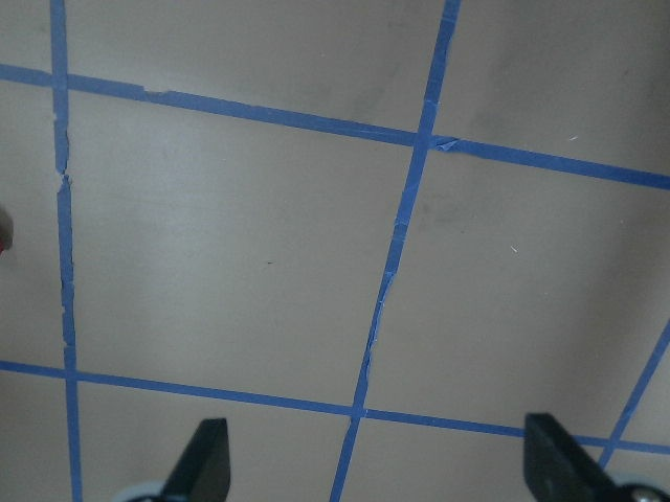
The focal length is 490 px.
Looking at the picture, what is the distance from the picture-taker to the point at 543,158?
337 millimetres

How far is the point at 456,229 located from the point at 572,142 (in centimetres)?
9.7

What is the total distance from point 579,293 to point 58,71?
1.323 feet

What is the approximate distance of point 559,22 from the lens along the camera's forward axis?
304 millimetres

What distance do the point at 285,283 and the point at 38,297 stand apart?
0.192 metres

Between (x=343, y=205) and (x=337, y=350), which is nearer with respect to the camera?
(x=343, y=205)

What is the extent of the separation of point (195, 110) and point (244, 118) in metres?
0.033

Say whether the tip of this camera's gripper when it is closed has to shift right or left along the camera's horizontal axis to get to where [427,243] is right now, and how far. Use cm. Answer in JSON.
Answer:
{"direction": "right", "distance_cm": 5.5}

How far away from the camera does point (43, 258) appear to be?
1.187 feet

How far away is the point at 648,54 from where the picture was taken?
1.024ft

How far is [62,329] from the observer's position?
38.6 centimetres

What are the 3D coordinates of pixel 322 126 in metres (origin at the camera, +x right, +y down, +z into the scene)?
(-0.009, -0.086, 0.328)

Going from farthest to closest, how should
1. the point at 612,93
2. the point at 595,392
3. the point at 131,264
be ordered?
the point at 595,392
the point at 131,264
the point at 612,93

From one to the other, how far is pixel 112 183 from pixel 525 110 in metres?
0.288

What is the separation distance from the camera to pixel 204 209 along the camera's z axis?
34.9cm

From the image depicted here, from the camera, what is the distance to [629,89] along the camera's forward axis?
320 mm

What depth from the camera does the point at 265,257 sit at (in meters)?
0.364

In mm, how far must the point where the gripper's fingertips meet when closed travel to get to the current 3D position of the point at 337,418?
277

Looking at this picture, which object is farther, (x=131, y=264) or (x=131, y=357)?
(x=131, y=357)

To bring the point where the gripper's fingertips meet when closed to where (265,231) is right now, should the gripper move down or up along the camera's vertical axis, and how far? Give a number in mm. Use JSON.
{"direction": "up", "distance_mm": 73}

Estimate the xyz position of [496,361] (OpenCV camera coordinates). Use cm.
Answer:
(13.3, 9.0, 40.3)

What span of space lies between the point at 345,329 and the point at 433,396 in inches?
3.98

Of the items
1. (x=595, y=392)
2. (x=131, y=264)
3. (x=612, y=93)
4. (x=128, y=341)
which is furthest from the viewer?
(x=595, y=392)

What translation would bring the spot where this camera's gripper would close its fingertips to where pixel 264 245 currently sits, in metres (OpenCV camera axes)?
(-0.066, -0.063, 0.200)

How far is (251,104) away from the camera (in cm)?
32.2

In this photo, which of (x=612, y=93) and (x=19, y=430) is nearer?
(x=612, y=93)

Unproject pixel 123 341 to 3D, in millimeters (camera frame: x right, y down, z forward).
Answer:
(-172, 71, 391)
